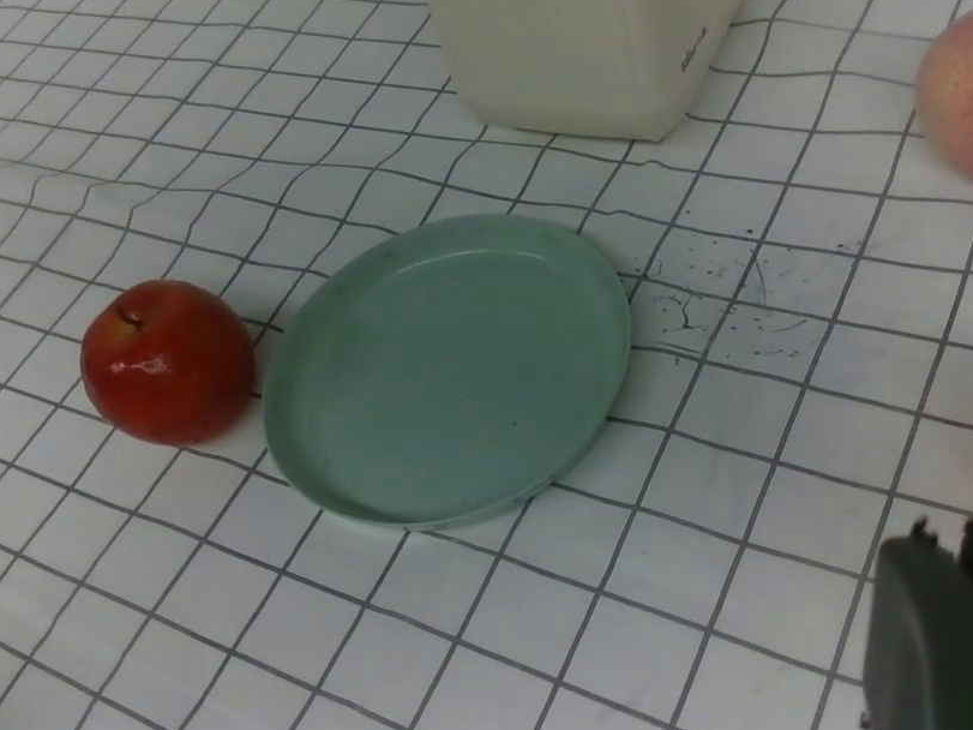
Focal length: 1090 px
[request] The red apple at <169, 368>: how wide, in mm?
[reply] 83 millimetres
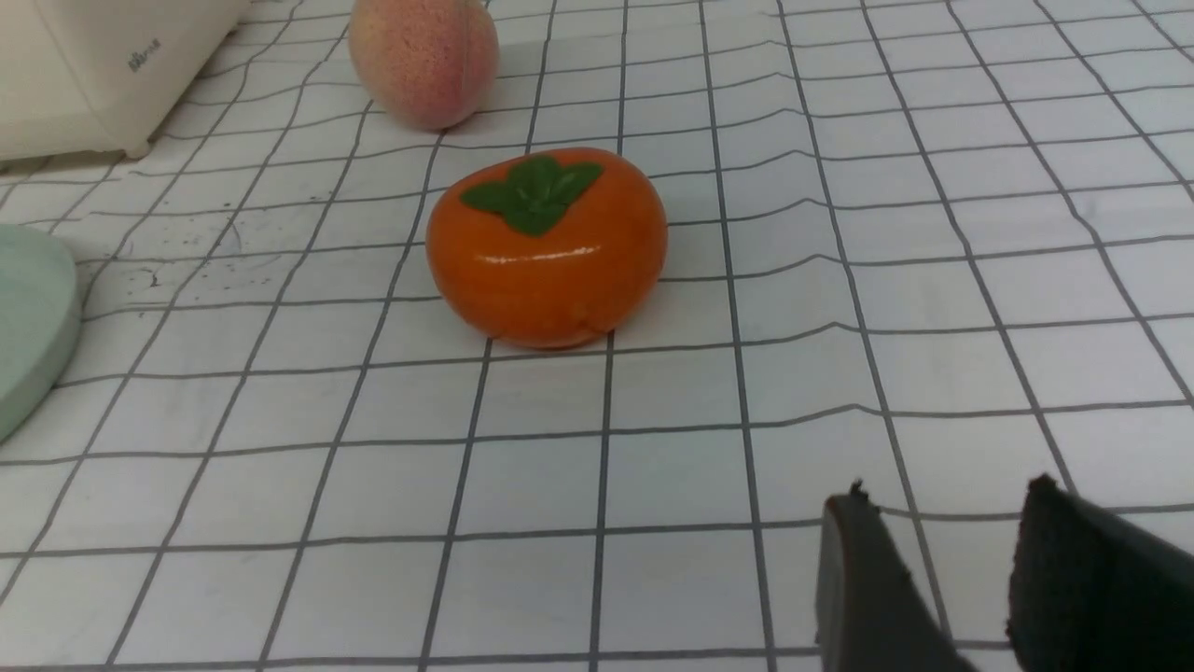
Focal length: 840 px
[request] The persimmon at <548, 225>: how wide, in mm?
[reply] 85 millimetres
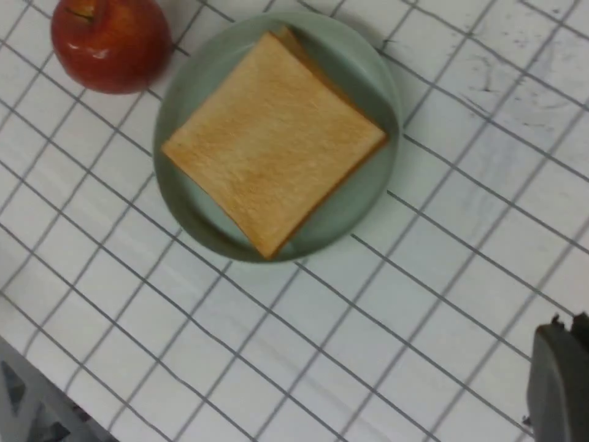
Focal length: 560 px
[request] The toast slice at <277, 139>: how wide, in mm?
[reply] 111 millimetres
